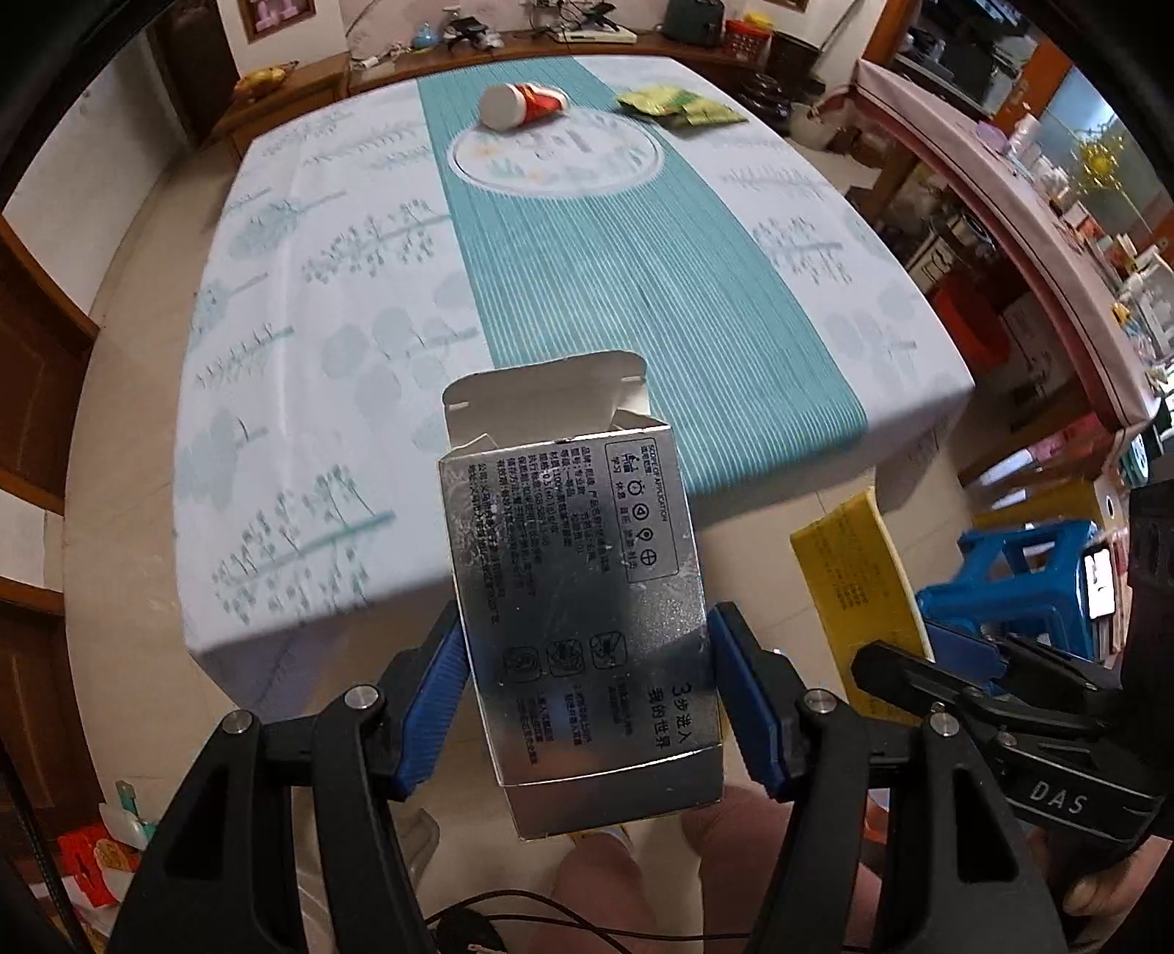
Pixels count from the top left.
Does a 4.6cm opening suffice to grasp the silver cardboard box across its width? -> no
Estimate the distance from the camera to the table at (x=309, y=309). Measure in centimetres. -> That's 25.6cm.
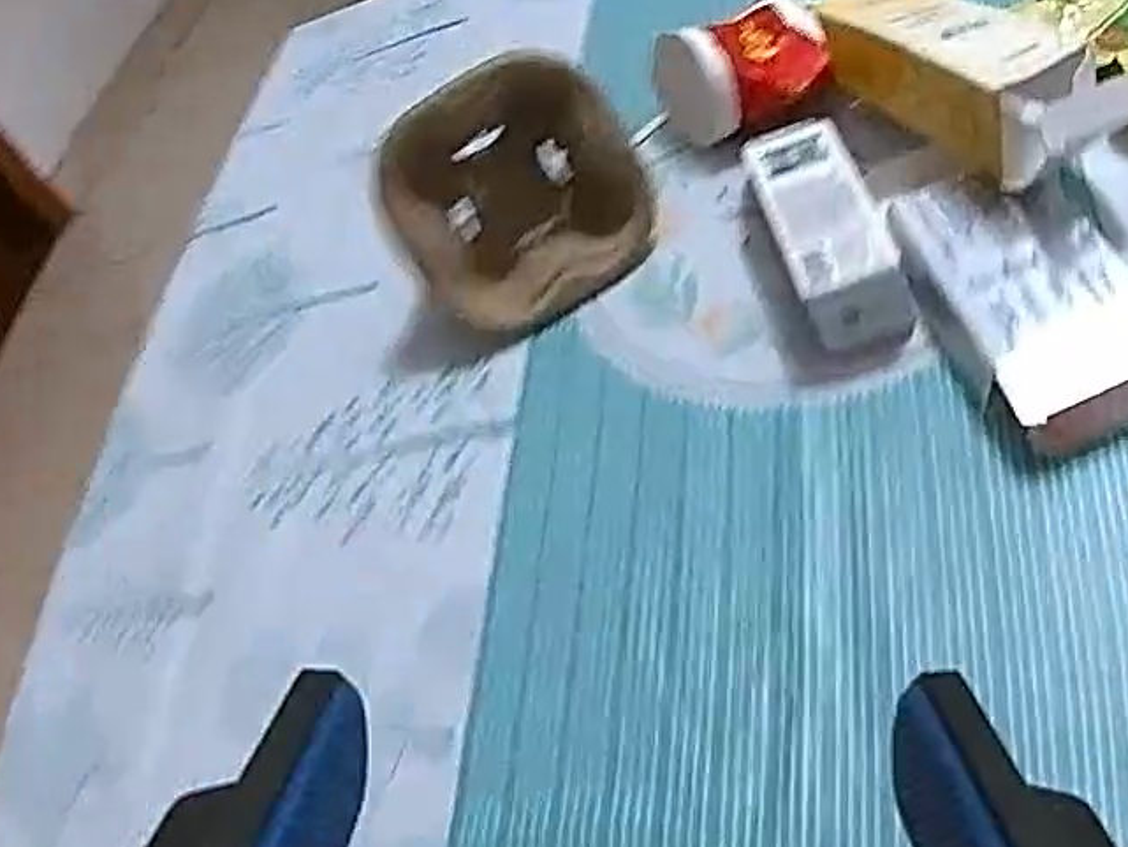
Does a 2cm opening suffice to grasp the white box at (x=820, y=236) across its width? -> no
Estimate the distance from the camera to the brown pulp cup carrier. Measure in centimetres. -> That's 45.7cm.
